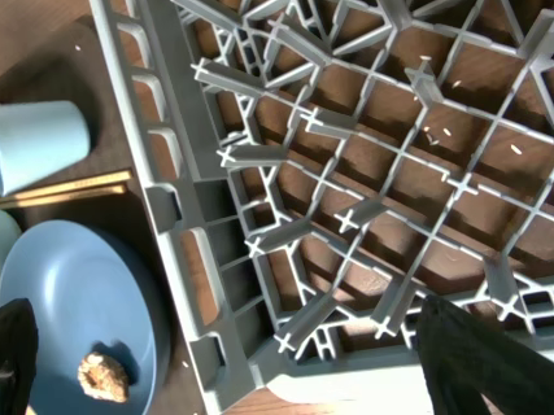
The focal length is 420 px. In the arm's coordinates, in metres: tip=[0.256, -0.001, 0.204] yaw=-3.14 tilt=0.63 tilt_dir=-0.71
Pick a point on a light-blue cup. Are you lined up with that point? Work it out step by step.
Light-blue cup: pixel (34, 134)
Going straight down, the gripper lands at: (388, 223)
Gap right in the image ≈ -0.280 m
Gap up in the image ≈ 0.063 m
Image right, in the arm's axes = (cos(yaw), sin(yaw)) = (cos(-3.14), sin(-3.14)) = (-1.000, -0.002)
Image up, in the arm's axes = (-sin(yaw), cos(yaw)) = (0.002, -1.000)
Move = gap right · image right + gap up · image up = -0.280 · (-1.000, -0.002) + 0.063 · (0.002, -1.000) = (0.280, -0.062) m
New position = tip + move = (0.256, -0.001) + (0.280, -0.062) = (0.536, -0.063) m
Distance to move = √(0.280² + (-0.062)²) = 0.287 m
Lined up (within 0.02 m)? 0.287 ≥ 0.02, so no
